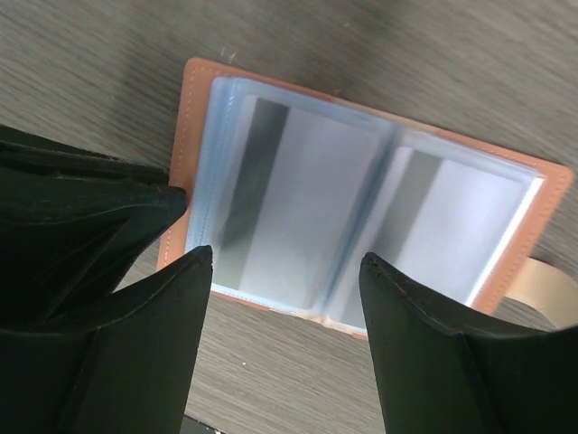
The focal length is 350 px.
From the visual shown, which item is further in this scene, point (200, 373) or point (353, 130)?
point (200, 373)

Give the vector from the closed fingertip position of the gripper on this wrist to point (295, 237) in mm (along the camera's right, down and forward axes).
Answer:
(5, -9, 5)

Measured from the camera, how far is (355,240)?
154mm

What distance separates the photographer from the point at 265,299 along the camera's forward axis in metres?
0.168

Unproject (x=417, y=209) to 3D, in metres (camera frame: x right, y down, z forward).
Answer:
(0.053, -0.003, 0.146)

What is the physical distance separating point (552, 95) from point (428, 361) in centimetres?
11.7

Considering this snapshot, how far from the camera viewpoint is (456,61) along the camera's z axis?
0.428ft

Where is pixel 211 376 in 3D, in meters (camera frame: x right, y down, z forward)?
(-0.045, 0.091, 0.200)

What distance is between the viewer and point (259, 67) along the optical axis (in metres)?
0.138

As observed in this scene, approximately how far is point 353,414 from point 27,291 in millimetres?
177

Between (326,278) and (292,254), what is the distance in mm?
20

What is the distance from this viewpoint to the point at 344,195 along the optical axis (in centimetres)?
14.7

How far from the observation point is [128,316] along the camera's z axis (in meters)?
0.078

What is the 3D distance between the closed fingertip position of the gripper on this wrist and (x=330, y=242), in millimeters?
22

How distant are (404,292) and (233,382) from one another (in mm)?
141

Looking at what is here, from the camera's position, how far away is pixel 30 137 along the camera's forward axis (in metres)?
0.104

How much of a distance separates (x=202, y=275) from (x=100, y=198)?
5.0 centimetres

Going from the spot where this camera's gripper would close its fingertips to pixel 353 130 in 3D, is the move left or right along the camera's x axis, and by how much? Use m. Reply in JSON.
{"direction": "right", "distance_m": 0.027}

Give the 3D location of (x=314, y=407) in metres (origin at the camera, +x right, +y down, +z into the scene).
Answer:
(0.014, 0.109, 0.202)

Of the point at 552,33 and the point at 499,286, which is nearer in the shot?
the point at 552,33

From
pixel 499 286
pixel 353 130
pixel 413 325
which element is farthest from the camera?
pixel 499 286

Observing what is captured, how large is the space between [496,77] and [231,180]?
0.109 metres

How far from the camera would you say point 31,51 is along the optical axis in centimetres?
14.3

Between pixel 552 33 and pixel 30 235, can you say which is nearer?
pixel 30 235

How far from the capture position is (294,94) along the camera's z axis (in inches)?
5.35

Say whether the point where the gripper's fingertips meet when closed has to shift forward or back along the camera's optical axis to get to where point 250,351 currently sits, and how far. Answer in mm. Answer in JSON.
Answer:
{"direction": "forward", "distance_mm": 41}

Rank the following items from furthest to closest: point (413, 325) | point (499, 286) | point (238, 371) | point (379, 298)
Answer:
point (238, 371) > point (499, 286) > point (379, 298) > point (413, 325)
